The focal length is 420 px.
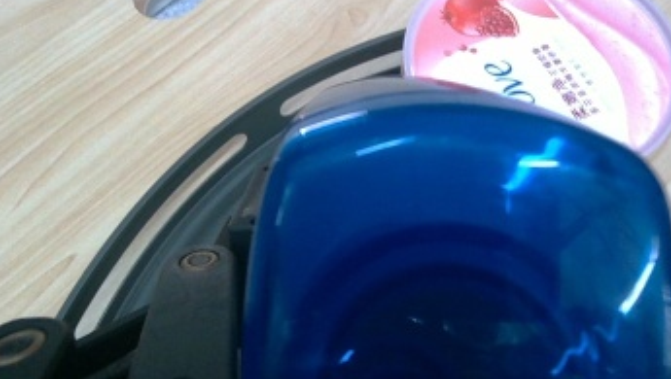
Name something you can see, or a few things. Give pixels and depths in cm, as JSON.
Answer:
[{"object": "pink-lidded tub", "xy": [549, 43], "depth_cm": 15.0}]

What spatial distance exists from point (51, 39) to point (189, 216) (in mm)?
162

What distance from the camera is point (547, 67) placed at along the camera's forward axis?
0.481ft

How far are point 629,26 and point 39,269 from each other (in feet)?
0.919

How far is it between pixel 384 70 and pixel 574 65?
9.6 cm

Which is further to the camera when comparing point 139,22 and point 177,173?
point 139,22

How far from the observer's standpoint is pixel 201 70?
9.67 inches

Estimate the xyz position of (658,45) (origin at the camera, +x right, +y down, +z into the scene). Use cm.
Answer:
(11.3, -5.1, 14.6)

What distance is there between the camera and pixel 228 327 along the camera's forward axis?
61 millimetres

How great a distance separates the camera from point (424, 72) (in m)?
0.150

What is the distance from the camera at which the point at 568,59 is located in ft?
0.481

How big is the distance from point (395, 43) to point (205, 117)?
11.1 centimetres

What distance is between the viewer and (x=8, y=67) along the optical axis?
0.258m

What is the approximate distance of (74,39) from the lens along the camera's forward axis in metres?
0.261

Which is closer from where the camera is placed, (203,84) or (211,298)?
(211,298)

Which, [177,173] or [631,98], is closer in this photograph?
[631,98]

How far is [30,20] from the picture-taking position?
269 mm

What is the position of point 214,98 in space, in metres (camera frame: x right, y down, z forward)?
(-0.069, -0.052, 0.239)
